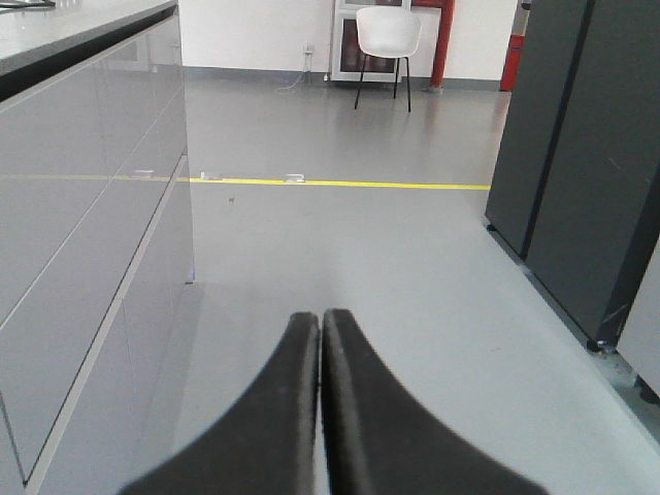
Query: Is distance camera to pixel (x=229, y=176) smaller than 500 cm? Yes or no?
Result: yes
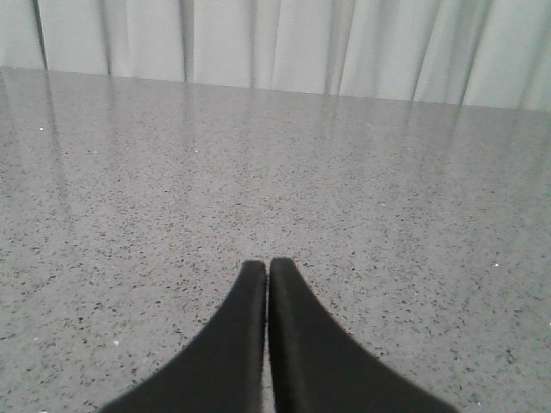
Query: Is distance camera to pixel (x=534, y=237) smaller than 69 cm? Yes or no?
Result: yes
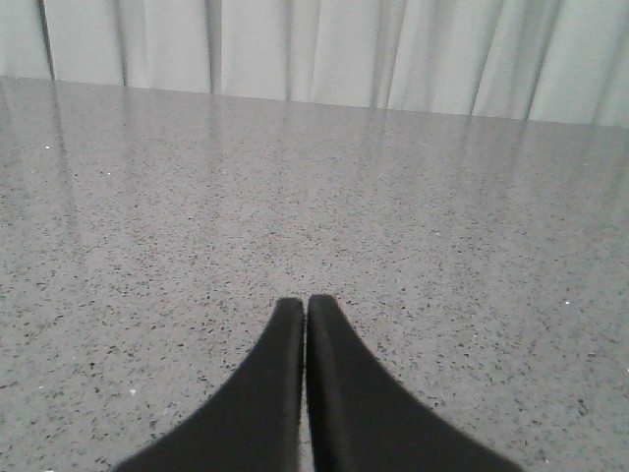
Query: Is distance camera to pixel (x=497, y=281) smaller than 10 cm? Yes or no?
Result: no
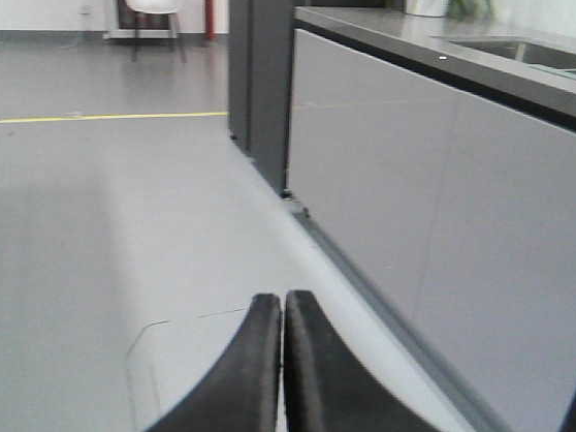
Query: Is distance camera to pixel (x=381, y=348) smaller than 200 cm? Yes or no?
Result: yes
